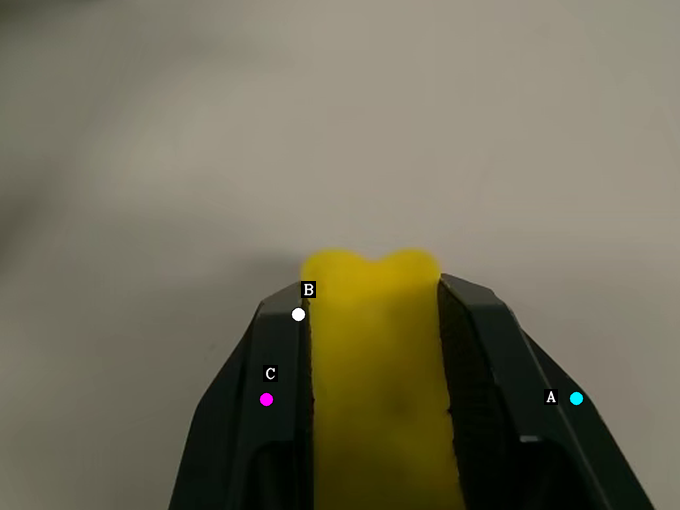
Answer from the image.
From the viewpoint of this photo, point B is 0.08 meters away.
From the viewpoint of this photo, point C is 0.06 meters away.
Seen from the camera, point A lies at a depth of 0.07 meters.
